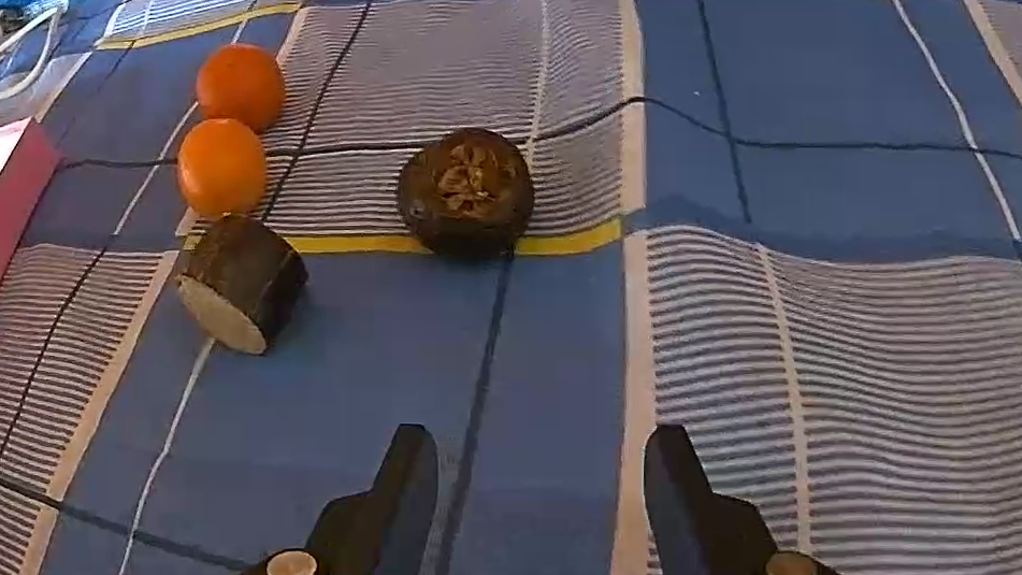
To slide the orange at x=221, y=162 to the horizontal centre of the photo, which way should it move, right or left?
Answer: right
If an outpainting tool extended the scene outward past the dark round fruit at x=466, y=191, away from the orange at x=221, y=162, which border would grow, left or right?
Answer: right
